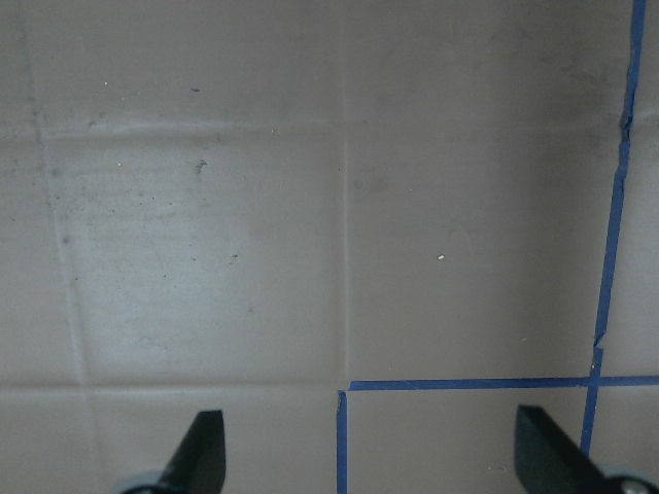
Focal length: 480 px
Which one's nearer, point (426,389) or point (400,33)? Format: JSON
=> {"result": "point (400,33)"}
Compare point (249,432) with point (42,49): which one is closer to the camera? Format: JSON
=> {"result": "point (42,49)"}
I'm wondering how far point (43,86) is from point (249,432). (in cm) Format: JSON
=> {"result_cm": 35.7}
